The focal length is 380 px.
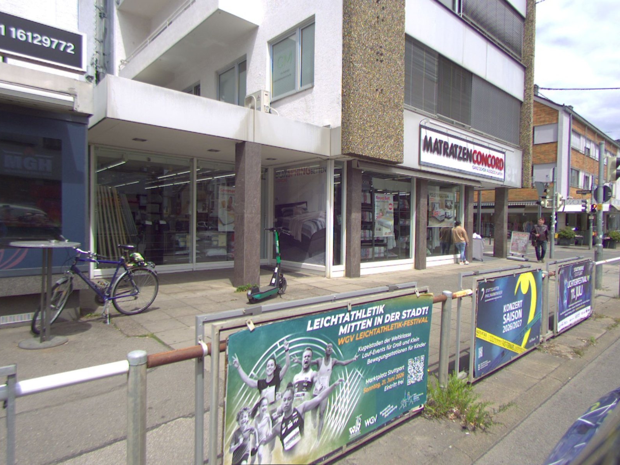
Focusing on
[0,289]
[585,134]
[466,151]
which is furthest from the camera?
[585,134]

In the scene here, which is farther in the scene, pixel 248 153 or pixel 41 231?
pixel 248 153

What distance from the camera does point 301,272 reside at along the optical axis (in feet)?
32.2

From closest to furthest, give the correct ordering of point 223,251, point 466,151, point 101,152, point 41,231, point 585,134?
point 41,231, point 101,152, point 223,251, point 466,151, point 585,134

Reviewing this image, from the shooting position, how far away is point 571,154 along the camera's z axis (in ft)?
97.6

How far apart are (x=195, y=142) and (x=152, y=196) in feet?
34.4

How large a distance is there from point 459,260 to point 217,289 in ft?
32.0

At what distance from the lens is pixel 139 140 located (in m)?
7.60

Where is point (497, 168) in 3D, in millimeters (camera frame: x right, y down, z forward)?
(6943, -2290, 14847)

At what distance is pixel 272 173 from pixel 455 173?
5.99m

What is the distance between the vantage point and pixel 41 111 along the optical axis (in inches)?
183

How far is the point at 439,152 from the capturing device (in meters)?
11.9

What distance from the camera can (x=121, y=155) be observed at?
8.84 m

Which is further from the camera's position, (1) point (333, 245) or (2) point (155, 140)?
(1) point (333, 245)

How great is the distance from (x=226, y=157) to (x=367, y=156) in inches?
140

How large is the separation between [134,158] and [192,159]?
1386mm

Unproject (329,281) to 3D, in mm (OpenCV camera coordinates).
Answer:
(431, 1078, 8916)

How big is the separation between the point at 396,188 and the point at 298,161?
165 inches

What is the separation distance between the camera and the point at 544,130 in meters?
29.8

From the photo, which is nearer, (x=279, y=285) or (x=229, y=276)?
(x=279, y=285)

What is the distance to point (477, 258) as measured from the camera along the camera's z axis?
1545 centimetres

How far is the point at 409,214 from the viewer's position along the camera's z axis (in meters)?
12.8

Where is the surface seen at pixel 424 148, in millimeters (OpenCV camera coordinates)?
(3298, -2335, 11379)
